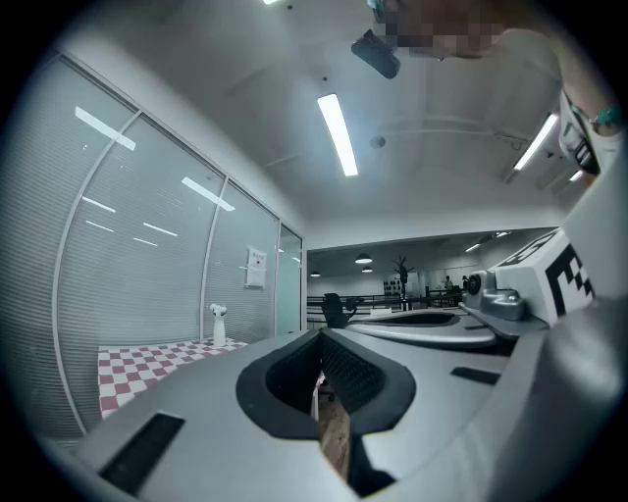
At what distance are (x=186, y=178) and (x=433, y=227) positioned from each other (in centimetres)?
340.1

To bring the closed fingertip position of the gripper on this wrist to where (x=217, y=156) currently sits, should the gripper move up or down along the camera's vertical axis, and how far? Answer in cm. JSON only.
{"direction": "up", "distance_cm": 106.8}

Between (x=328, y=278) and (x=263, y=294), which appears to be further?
(x=328, y=278)

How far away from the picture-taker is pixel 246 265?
1583 mm

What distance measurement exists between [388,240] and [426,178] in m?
1.523

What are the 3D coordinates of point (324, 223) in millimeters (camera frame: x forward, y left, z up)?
(3092, -168, 642)

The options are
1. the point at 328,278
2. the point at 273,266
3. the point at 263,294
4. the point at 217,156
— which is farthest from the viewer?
the point at 328,278

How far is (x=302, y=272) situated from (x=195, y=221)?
6.954ft

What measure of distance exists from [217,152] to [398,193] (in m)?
2.972

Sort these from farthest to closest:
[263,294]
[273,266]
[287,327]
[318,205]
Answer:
[318,205] > [287,327] > [273,266] > [263,294]

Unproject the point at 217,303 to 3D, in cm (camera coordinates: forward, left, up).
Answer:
(117.0, 90.5, -46.0)

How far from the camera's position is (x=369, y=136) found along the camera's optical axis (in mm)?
1678

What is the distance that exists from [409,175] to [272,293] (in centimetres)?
324.6

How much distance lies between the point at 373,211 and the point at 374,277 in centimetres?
191.1

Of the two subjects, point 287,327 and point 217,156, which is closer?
point 217,156

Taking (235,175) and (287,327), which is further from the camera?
(287,327)

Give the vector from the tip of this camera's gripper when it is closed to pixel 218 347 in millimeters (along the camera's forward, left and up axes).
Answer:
(718, 699, -614)

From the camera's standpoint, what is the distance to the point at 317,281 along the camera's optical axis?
4408 millimetres

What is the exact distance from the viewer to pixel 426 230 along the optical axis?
88.23 inches

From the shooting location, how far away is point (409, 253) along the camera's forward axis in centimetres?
405.0

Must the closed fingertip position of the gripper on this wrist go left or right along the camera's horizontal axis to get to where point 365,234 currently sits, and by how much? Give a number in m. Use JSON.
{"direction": "right", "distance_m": 0.913}

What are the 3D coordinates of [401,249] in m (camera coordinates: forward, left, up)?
(4.140, -2.596, 0.114)

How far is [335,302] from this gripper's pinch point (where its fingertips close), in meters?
2.530

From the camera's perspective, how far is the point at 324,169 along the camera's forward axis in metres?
2.302

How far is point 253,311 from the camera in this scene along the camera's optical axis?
5.185 ft

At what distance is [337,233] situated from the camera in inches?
114.93

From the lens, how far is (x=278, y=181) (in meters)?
2.300
